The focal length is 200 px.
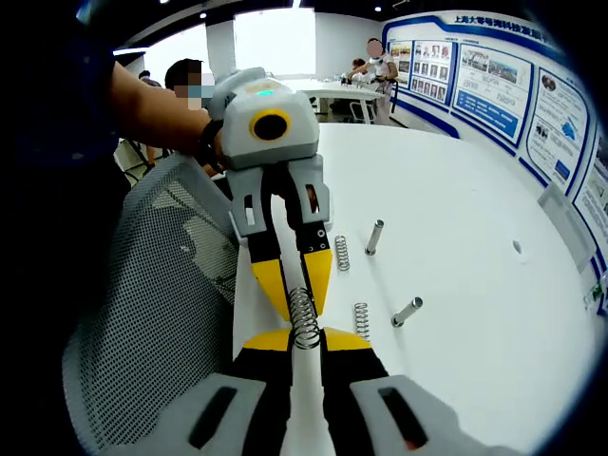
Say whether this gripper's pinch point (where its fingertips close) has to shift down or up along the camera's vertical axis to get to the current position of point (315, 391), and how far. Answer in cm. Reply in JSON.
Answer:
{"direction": "down", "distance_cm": 10.0}

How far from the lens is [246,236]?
14.4 centimetres

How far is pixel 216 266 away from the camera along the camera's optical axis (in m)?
0.269

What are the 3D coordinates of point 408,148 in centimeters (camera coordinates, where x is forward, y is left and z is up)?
(56.3, -33.7, 28.8)

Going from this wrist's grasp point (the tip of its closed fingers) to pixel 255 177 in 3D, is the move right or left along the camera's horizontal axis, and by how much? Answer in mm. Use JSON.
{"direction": "left", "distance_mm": 47}

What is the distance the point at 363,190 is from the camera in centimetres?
38.6

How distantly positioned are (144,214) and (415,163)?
0.610 meters

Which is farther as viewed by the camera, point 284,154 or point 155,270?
point 155,270

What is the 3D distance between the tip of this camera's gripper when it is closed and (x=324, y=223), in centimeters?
7.6

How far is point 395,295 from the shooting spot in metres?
0.233

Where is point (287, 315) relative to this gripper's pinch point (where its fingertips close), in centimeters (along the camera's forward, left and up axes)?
(1.1, 1.9, 0.3)

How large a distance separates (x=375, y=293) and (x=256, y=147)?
0.698 feet

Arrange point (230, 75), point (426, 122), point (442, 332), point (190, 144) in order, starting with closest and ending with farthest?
1. point (230, 75)
2. point (442, 332)
3. point (190, 144)
4. point (426, 122)

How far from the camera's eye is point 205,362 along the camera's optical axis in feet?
0.588

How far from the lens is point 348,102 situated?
2.076m

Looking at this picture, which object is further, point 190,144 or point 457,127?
point 457,127

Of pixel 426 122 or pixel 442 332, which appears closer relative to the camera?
pixel 442 332

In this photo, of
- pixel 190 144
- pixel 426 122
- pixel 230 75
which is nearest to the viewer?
pixel 230 75

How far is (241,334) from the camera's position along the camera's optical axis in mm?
203

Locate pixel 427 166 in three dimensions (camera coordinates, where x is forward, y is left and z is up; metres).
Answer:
(0.480, -0.347, 0.197)

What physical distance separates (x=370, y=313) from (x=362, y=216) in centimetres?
17.1

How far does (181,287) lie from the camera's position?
0.201 metres

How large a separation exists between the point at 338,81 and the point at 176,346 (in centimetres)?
384.4

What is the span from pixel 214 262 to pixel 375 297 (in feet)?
0.745

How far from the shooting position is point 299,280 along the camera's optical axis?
253mm

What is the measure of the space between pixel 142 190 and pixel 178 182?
60 mm

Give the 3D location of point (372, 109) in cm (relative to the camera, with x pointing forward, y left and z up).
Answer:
(208.2, -82.3, 158.4)
